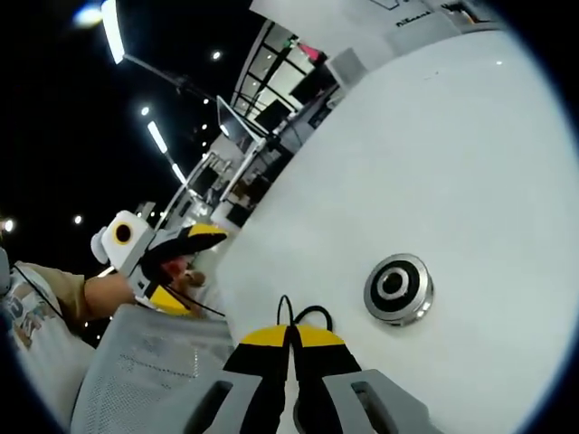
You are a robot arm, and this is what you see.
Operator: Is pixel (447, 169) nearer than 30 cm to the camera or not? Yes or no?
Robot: Yes
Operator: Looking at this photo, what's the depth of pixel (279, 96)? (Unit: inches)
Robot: Roughly 113.9 in
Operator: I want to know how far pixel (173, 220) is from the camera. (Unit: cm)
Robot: Roughly 389.3 cm
